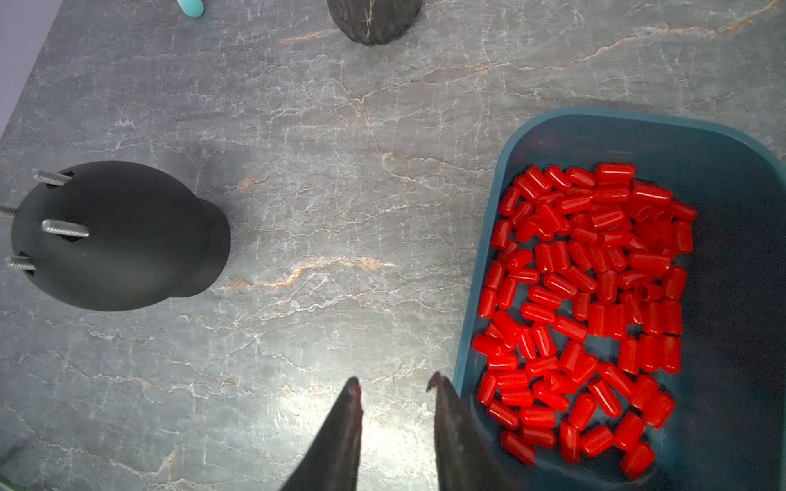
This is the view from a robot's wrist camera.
Work out how far left or right the blue tray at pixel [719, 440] is from the claw. In centimeters, please. Round it.
right 19 cm
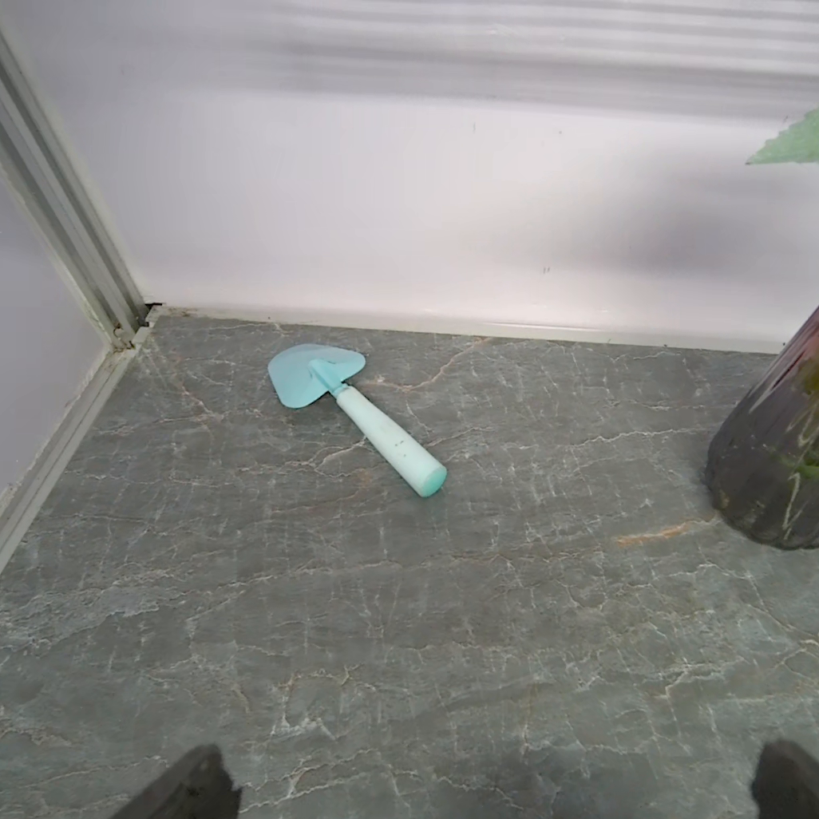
Work out how far left or right the small teal trowel is from the claw. In centimeters, please. Round it.
left 14 cm
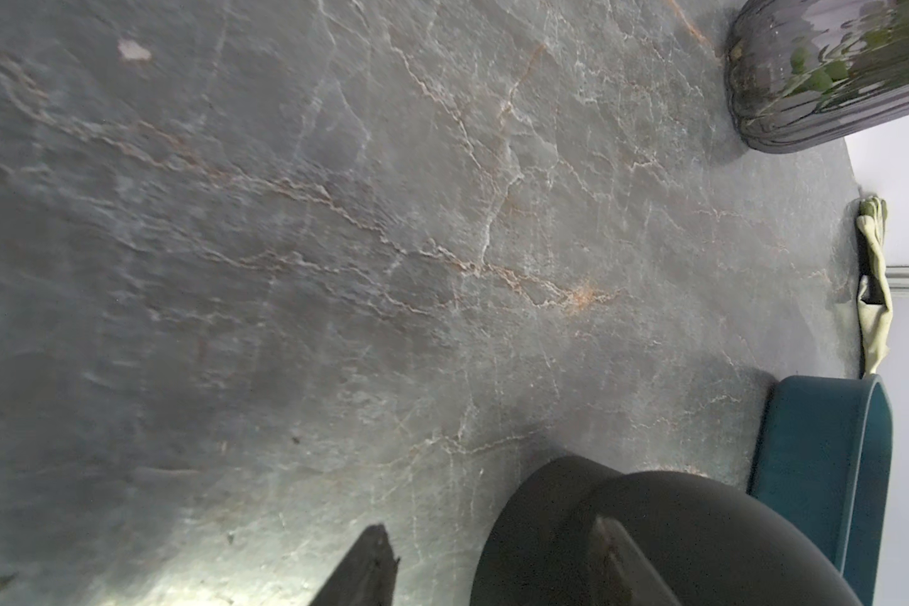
Work out how far left or right the dark vase at pixel [895, 29] is from the claw. In centimeters, please. Round it.
right 22 cm
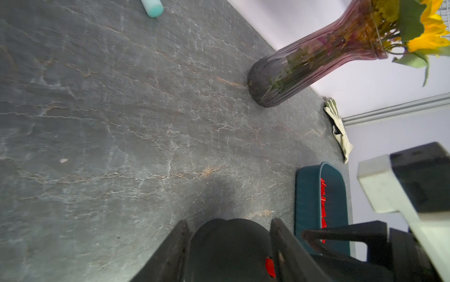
Work out how far left or right the vase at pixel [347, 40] is from the claw. In centimeters, please. Round it.
right 17 cm
